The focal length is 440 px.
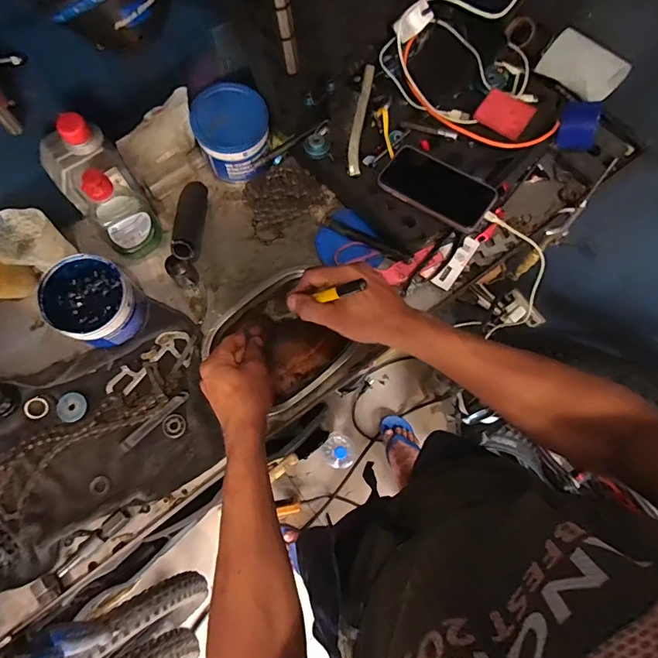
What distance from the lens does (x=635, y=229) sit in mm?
802

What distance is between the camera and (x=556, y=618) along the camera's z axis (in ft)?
0.743

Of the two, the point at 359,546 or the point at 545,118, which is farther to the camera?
the point at 545,118

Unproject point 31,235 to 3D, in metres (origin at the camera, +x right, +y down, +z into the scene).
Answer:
(-0.395, -0.124, 0.581)

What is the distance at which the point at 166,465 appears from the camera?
21.73 inches

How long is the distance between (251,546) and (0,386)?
1.351 feet

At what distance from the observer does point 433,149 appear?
2.105ft

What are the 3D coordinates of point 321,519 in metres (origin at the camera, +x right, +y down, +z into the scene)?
(-0.022, 0.575, 1.318)

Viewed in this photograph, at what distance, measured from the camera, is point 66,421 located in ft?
1.834

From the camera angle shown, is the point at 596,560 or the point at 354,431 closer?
the point at 596,560

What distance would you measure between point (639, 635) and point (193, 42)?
2.188 feet

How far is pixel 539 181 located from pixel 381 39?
13.02 inches

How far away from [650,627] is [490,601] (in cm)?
11.6

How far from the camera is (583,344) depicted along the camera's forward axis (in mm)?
1013

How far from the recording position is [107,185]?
0.503 metres

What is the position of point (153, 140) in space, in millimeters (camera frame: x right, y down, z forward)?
(-233, -250, 580)

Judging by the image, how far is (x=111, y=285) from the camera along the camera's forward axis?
0.589 m

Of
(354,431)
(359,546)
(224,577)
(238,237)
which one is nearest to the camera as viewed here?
(224,577)

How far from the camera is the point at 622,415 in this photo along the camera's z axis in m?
0.361

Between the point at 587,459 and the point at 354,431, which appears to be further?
the point at 354,431

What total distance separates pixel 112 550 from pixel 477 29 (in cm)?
85.8

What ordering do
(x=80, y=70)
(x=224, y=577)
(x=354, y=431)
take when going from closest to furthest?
(x=224, y=577), (x=80, y=70), (x=354, y=431)

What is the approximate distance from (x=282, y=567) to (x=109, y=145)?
496 mm
